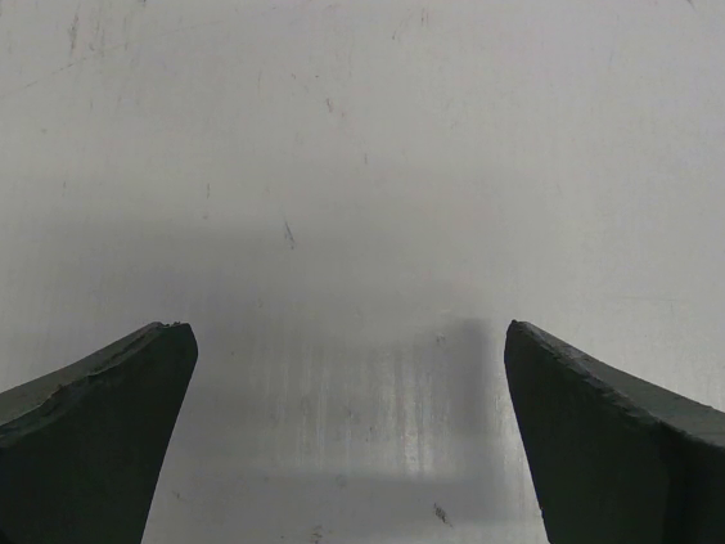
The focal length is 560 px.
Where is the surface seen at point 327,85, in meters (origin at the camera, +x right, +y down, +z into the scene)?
(-0.013, -0.070, 0.207)

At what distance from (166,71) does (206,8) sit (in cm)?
3.2

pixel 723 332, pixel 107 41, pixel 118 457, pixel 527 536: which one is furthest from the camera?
pixel 107 41

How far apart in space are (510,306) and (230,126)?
0.12 m

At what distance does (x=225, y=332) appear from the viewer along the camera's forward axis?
0.18 m

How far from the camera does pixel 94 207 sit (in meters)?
0.19

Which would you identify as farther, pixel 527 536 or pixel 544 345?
pixel 527 536

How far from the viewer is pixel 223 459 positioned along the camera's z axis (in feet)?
0.55

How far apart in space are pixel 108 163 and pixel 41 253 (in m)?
0.04

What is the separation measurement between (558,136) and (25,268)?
0.632ft

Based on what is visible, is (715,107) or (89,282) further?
(715,107)

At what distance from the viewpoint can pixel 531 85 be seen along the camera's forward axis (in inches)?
8.33

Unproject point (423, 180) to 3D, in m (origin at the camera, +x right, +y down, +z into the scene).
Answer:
(0.021, -0.032, 0.198)

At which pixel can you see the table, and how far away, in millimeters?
(334, 107), 205 millimeters

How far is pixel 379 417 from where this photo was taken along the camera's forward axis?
17.4cm

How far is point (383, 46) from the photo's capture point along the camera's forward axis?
0.21m

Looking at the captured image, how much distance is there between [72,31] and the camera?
210 mm

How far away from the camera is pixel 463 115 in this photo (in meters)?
0.21
